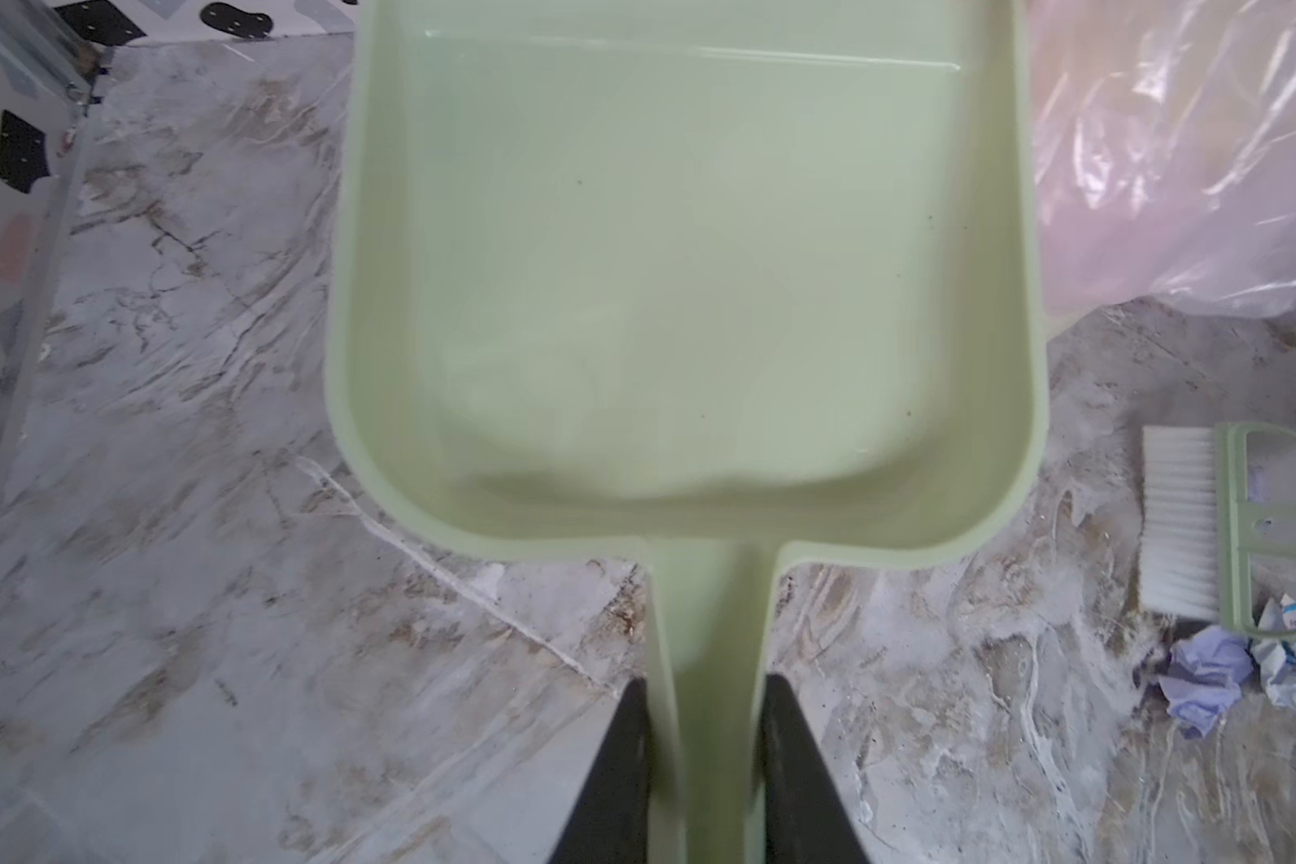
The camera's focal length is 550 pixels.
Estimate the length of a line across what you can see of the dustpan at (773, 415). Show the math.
Physical size ≈ 11.8 cm
Opposite edges: (326, 373), (1045, 442)
Size in pixels = √((1045 - 326)² + (442 - 373)²) = 722 px
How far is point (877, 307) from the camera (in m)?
0.12
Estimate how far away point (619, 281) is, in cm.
11.4
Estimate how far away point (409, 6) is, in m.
0.11
